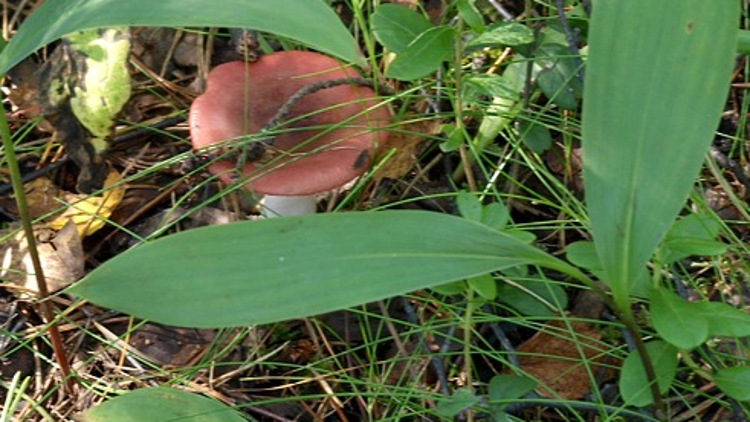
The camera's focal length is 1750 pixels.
length estimate for the broad green leaf near column 298, row 265 - 12.1 cm
the mushroom near column 289, row 127 est. width - 6.3 cm
